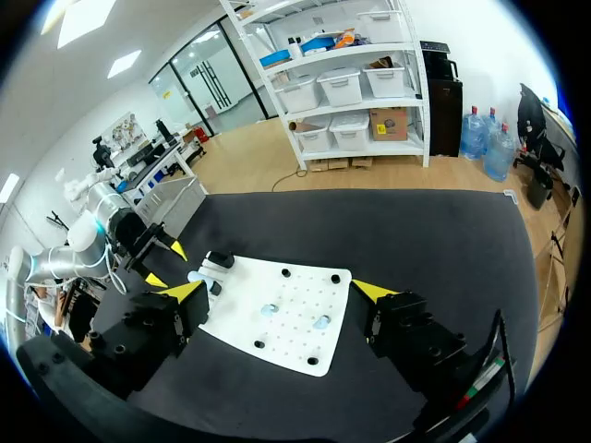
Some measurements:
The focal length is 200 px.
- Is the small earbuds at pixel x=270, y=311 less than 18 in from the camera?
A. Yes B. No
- A.
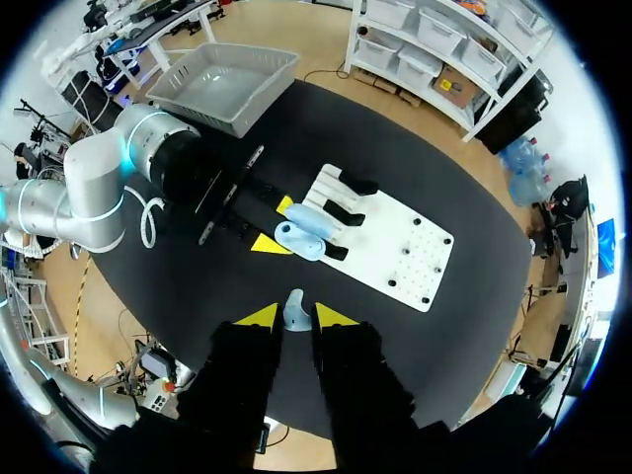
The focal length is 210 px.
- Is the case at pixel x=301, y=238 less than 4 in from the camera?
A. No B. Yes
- A.
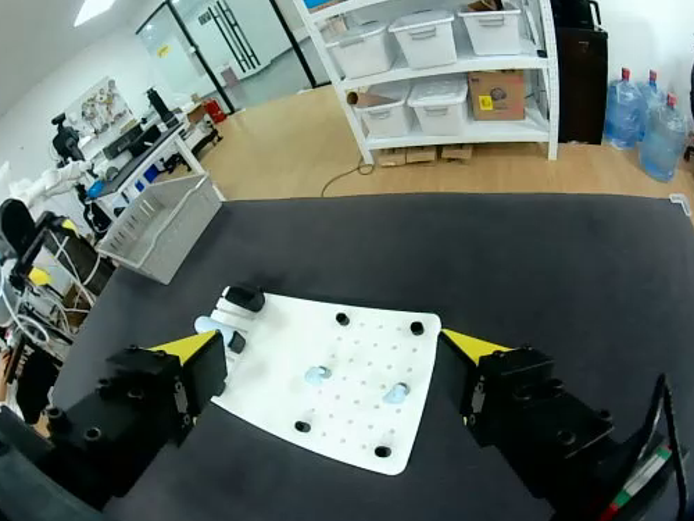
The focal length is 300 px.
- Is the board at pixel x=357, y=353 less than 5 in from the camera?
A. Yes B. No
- B.
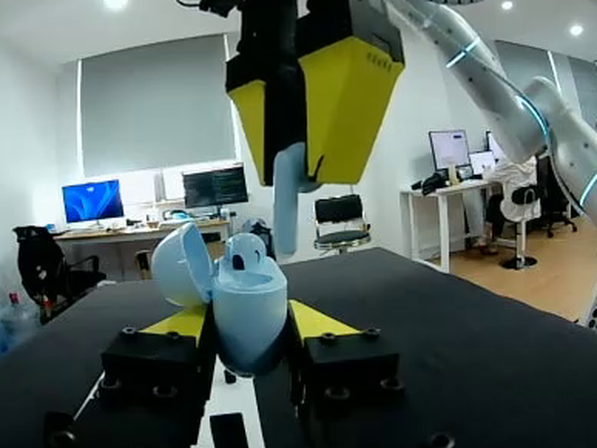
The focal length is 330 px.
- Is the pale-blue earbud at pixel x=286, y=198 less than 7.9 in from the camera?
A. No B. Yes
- B.
